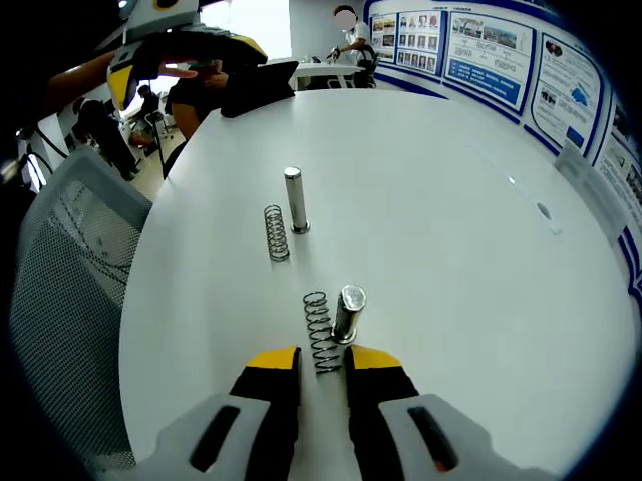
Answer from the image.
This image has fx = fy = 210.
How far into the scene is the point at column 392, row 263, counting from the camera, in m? 0.160 meters
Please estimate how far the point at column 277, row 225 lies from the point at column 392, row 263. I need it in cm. 10.0 centimeters
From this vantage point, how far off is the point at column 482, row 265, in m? 0.155 meters
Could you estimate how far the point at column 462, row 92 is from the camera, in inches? 60.1 inches
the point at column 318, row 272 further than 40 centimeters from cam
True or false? False
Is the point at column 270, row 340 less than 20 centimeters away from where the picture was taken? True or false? True
